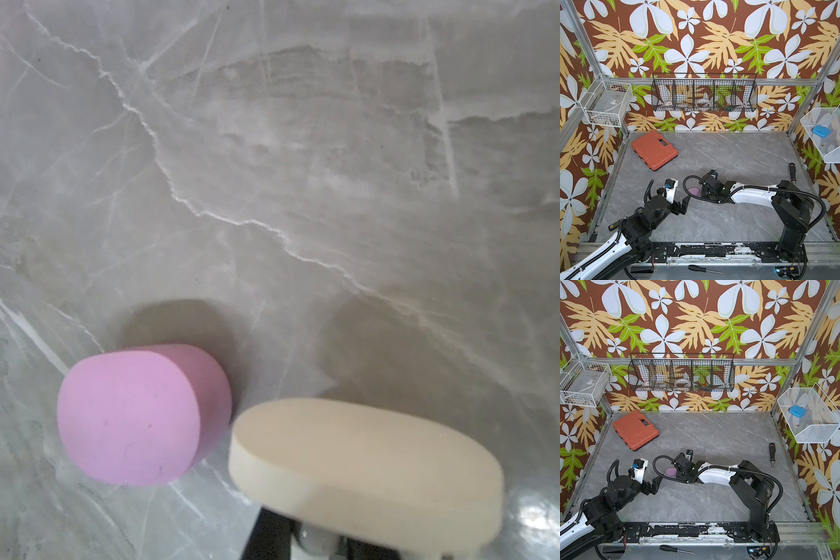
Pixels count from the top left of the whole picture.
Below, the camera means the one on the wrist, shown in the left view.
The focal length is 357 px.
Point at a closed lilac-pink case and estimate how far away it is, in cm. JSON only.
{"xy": [141, 416], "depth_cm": 11.0}
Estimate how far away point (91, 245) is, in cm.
15.0
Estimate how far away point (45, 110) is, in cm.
15.7
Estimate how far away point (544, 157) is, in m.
0.098
